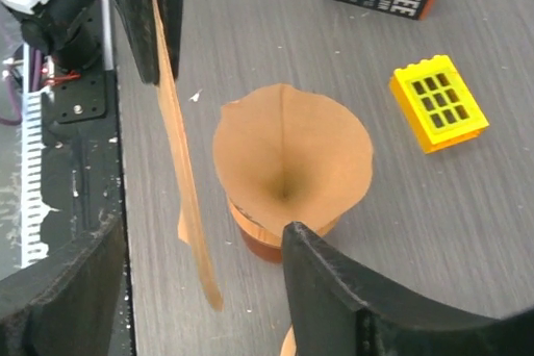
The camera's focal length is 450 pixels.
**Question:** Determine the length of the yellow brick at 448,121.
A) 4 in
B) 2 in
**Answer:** A

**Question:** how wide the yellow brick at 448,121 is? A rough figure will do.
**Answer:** 3 in

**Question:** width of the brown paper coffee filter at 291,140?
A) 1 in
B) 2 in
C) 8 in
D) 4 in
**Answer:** D

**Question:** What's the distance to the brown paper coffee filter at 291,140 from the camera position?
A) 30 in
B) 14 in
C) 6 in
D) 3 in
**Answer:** B

